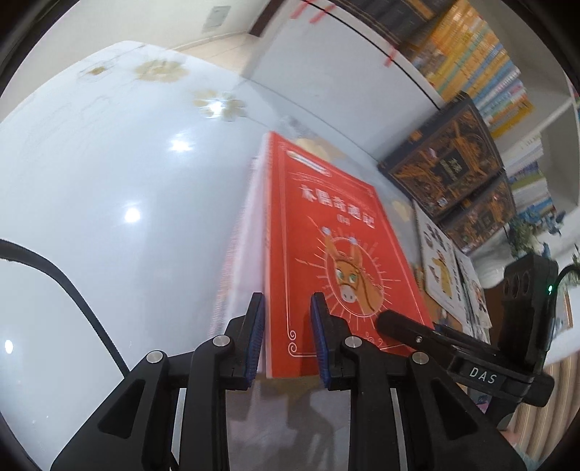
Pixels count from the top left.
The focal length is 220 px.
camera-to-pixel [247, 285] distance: 13.4 cm
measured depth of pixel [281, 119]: 27.8 cm
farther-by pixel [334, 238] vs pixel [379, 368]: 12.1 cm
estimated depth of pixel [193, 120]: 19.4 cm
